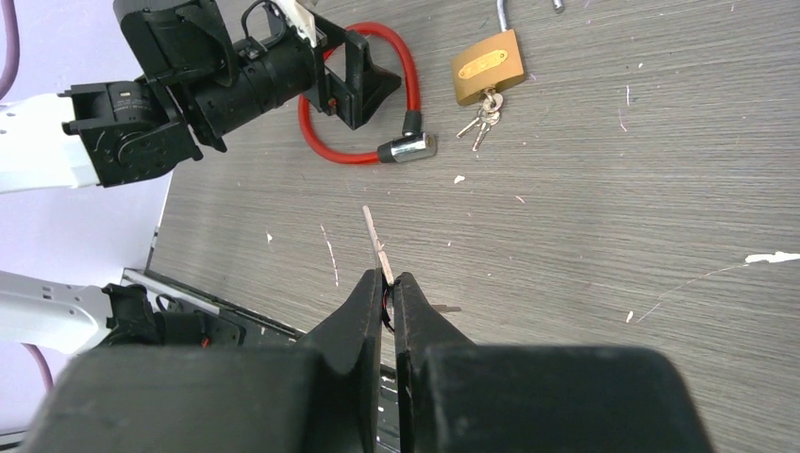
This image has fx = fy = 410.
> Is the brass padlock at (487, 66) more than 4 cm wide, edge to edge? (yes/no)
yes
